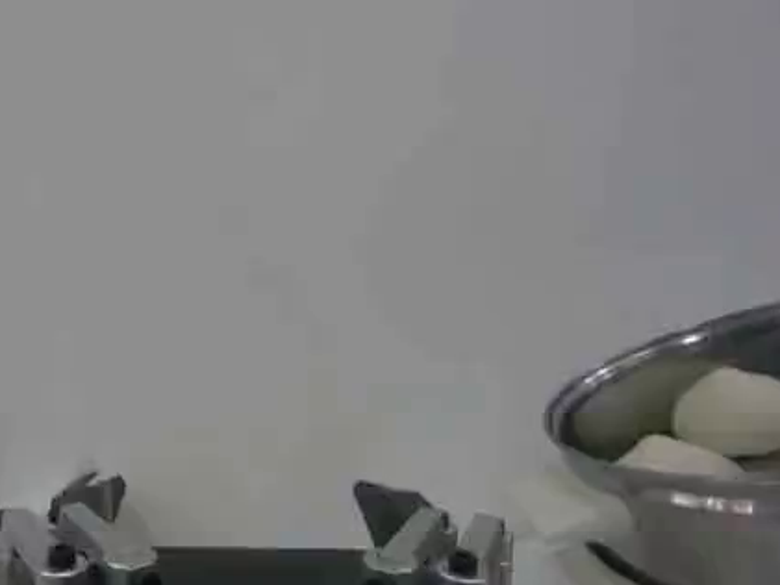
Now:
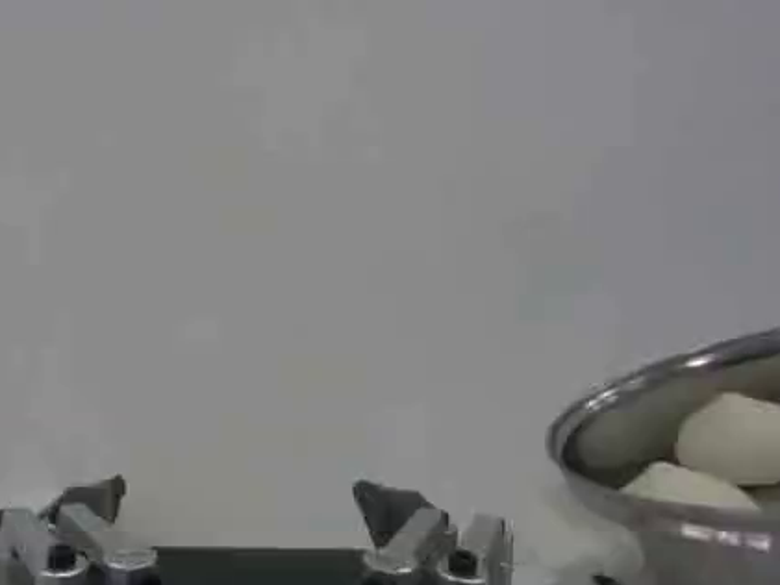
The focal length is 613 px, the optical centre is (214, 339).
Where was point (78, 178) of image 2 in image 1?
[87, 169]
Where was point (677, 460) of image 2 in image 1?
[671, 433]
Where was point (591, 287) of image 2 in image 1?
[593, 267]
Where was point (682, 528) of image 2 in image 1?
[672, 497]
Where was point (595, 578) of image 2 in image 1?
[590, 546]
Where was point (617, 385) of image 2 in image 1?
[614, 362]
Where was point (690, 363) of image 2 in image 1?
[683, 340]
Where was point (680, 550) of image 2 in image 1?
[670, 517]
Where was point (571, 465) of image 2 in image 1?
[567, 441]
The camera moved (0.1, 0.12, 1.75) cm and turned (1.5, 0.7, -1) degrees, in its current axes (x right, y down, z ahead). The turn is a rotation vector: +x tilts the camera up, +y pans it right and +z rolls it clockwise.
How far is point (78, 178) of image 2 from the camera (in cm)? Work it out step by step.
Same point in image 1: (87, 169)
Lens distortion: small
Corrected for the turn = (87, 169) rotated by (-1.5, -0.7, 1) degrees = (83, 184)
Shift in y = 184 - 178 = 6 px, too small to triangulate
Depth ≈ 73.3 cm
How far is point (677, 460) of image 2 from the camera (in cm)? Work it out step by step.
Same point in image 1: (671, 433)
Lens distortion: small
Corrected for the turn = (671, 433) rotated by (-1.5, -0.7, 1) degrees = (660, 456)
Shift in x = 660 - 677 = -17 px
Pixels from centre = 660 - 214 = 446 px
Depth = (focal length * move right - pixels from centre * move ahead) / shift = (613 * 0.1 - 446 * 1.75) / (-17) = (61.3 - 780.5) / (-17) = -719.2 / (-17) = 42.3 cm
